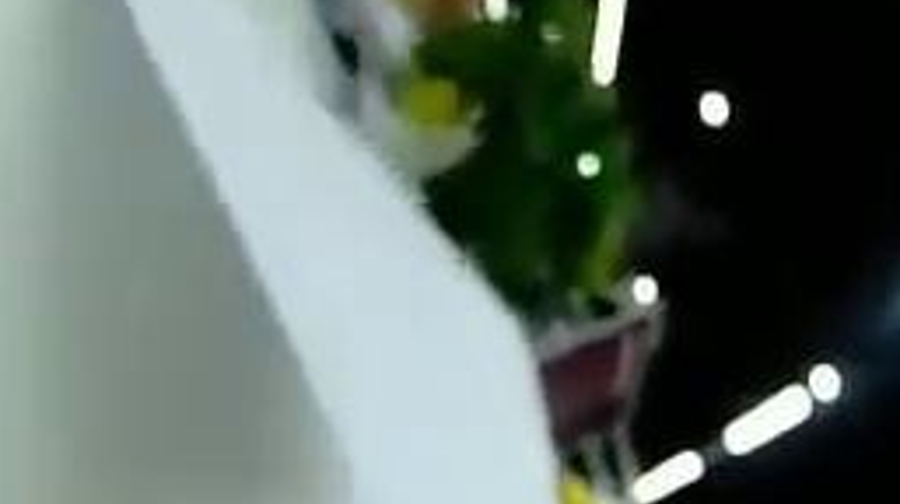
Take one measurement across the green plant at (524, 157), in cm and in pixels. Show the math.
Actual span: about 27.4 cm
Endpoints: (483, 21), (566, 296)
Apparent span = sqrt((566 - 483)^2 + (296 - 21)^2) = 287 px
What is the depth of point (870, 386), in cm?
358.7
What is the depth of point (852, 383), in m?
3.729
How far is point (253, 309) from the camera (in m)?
0.223
